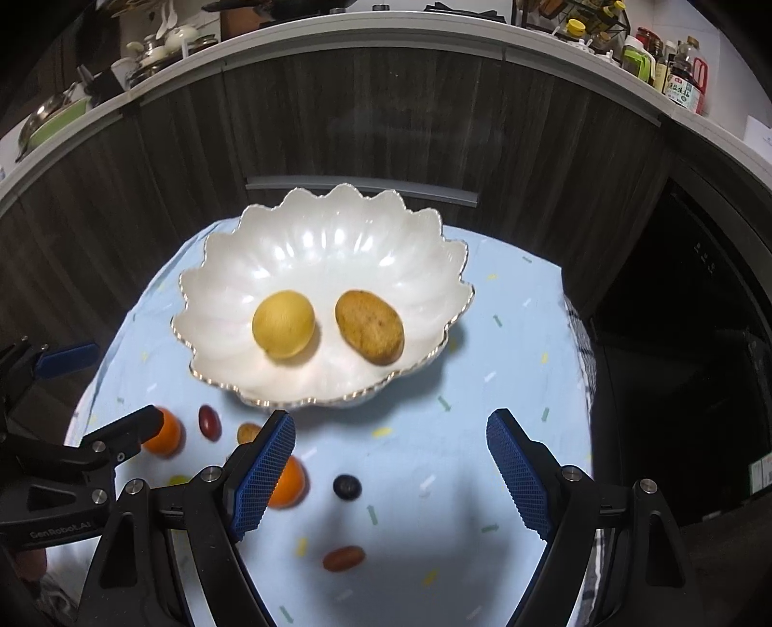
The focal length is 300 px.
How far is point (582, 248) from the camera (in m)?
0.60
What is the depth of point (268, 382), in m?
0.24
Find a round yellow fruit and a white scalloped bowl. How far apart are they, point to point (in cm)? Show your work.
Round yellow fruit: at (282, 320), depth: about 23.0 cm
White scalloped bowl: at (320, 247), depth: about 35.1 cm
Gap across the image: about 9.6 cm
Depth gap = 35.1 - 23.0 = 12.1 cm
Total distance = sqrt(gap across the image^2 + depth gap^2) = sqrt(9.6^2 + 12.1^2) = 15.4 cm
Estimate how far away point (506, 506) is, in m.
0.19
